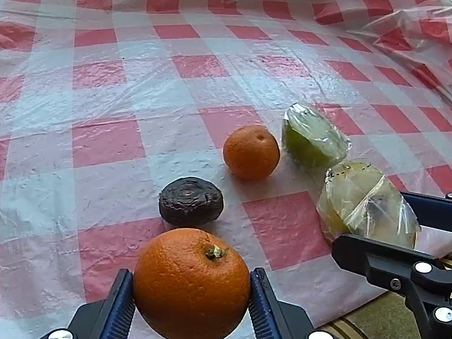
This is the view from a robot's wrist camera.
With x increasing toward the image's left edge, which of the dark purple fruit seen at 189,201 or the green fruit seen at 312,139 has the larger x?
The dark purple fruit.
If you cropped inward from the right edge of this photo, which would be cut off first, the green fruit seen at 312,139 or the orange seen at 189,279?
The green fruit.
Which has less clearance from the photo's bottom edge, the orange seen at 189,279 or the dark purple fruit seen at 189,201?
The orange.
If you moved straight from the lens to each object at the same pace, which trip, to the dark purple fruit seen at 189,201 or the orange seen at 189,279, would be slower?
The dark purple fruit.
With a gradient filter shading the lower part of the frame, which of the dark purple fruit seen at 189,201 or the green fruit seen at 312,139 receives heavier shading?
The dark purple fruit.
